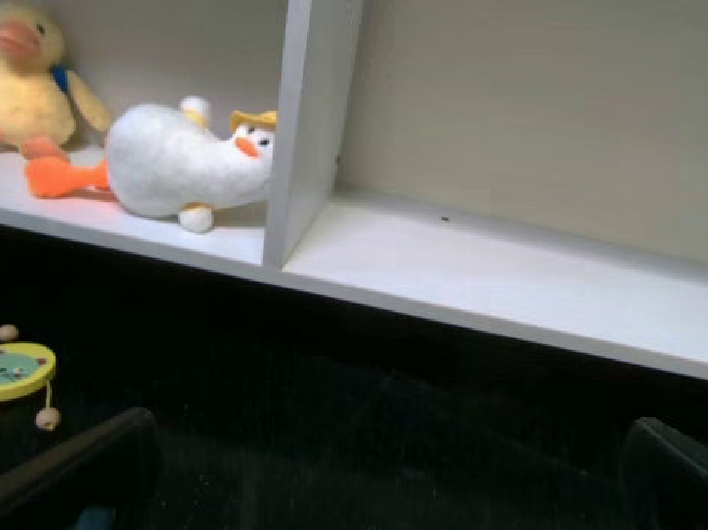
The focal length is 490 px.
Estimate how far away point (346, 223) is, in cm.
40.7
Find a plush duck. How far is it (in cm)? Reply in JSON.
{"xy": [181, 172], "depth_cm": 32.0}
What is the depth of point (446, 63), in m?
0.423
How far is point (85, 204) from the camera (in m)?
0.334
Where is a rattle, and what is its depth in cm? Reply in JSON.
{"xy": [3, 370], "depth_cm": 28.5}
